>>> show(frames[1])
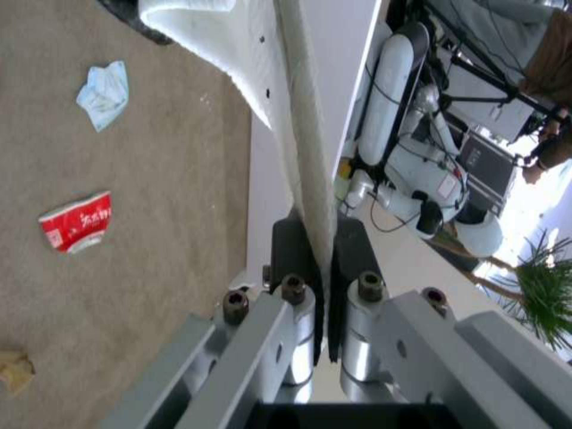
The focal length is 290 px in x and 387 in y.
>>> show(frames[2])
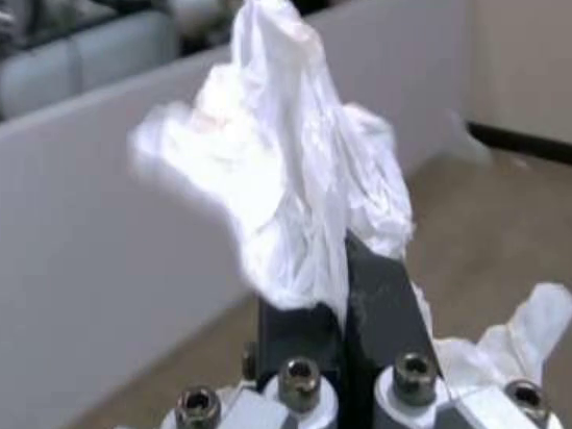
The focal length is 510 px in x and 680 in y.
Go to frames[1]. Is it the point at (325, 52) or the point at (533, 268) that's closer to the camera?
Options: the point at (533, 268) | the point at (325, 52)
the point at (325, 52)
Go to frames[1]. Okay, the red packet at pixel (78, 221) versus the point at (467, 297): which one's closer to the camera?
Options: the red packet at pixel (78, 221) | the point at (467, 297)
the red packet at pixel (78, 221)
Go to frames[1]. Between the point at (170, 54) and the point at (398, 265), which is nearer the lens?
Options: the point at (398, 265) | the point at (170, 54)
the point at (170, 54)
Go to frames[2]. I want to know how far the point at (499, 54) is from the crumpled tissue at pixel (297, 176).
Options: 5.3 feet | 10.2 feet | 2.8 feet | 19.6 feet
5.3 feet
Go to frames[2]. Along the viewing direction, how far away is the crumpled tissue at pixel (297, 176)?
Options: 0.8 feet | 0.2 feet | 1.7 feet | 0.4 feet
0.4 feet
